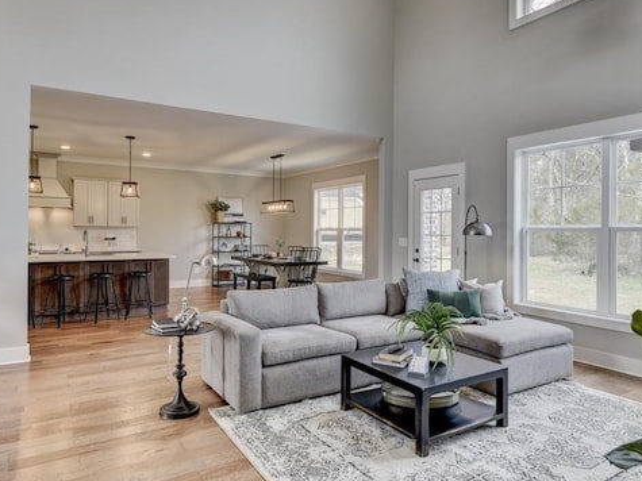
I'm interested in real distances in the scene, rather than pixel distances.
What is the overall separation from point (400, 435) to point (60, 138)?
22.3ft

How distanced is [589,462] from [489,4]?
5.04m

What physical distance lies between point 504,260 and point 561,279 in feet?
2.09

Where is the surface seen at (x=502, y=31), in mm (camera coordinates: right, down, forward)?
(2135, -2474, 5329)

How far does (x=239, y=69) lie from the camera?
214 inches

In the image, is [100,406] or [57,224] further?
[57,224]

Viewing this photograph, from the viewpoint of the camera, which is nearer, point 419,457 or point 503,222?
point 419,457

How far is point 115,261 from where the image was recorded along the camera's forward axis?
6.48 metres

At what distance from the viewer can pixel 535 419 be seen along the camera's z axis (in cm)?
316

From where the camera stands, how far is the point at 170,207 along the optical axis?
32.5 ft

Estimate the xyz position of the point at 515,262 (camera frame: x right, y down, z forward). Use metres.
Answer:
(2.22, 0.25, 5.24)

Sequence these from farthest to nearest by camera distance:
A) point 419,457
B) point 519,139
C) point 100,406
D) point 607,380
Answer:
point 519,139
point 607,380
point 100,406
point 419,457

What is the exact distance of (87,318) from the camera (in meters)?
6.27

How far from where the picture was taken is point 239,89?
17.8 ft

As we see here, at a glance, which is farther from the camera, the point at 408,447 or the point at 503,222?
the point at 503,222

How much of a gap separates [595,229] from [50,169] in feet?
28.4

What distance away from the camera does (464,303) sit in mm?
4220

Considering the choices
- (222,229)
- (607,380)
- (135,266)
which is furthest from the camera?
(222,229)

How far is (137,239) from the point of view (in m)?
9.54

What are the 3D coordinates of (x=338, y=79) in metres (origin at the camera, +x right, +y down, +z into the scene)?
(0.24, -2.27, 6.25)

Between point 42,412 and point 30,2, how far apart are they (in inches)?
151

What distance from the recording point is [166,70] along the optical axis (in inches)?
195

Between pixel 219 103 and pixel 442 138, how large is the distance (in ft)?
9.76
